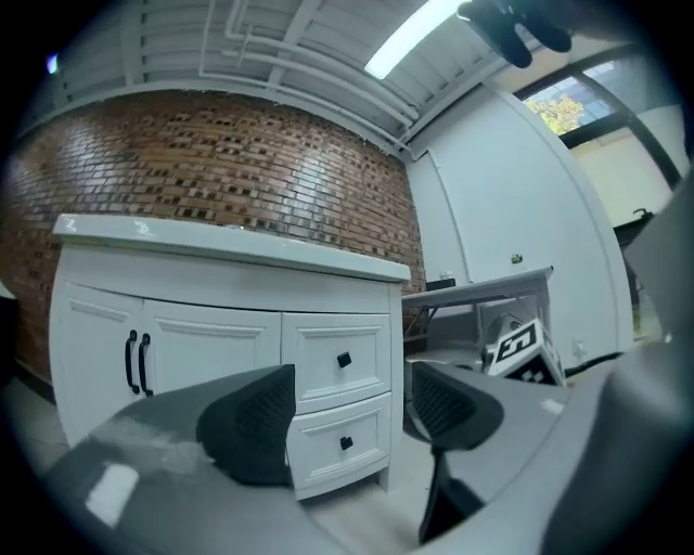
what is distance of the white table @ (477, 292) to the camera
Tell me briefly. Close to 53.5 cm.
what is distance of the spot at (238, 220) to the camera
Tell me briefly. Close to 70.9 cm.
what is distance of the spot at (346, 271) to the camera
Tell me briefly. Close to 38.3 cm.
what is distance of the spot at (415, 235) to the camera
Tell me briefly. Close to 135.5 cm.
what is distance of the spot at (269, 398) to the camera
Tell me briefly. Close to 6.2 cm.
